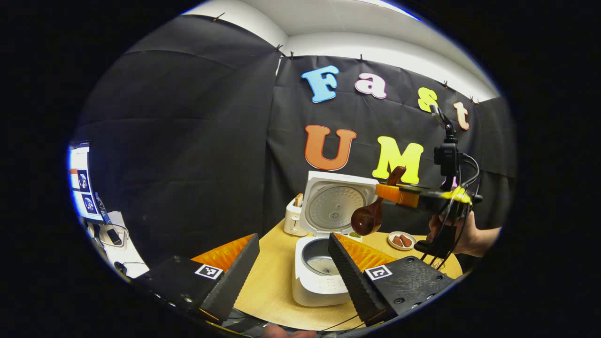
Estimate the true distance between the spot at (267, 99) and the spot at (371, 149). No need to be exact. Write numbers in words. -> Seventy-four centimetres.
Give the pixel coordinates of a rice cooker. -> (319, 277)
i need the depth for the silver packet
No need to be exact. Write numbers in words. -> Can't see any silver packet.
